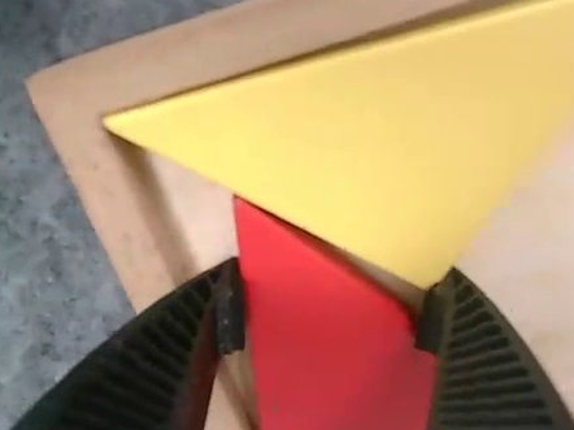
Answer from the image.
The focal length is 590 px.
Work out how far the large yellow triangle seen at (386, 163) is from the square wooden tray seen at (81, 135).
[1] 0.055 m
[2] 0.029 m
1
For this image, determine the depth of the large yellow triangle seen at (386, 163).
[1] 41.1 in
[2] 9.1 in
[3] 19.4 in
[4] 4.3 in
4
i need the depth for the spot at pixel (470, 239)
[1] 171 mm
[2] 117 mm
2
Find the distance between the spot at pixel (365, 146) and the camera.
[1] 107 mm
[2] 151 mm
1
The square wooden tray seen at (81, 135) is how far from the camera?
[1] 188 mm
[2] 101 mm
2
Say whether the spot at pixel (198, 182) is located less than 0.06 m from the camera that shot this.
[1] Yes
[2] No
2
